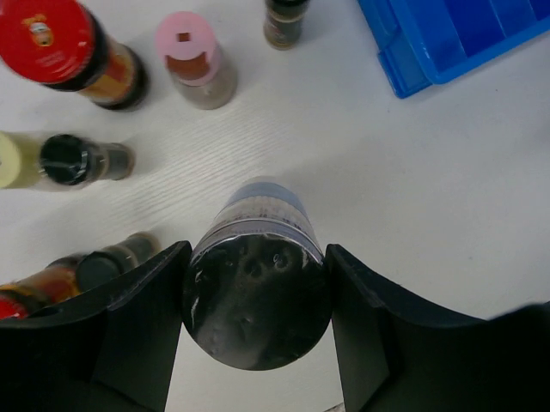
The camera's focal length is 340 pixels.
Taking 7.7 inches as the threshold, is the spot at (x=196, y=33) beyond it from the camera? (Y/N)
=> Y
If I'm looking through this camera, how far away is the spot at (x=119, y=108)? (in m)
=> 0.337 metres
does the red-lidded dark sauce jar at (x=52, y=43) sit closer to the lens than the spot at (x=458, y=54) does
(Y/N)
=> Y
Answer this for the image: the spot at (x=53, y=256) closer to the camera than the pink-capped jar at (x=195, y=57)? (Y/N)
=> N
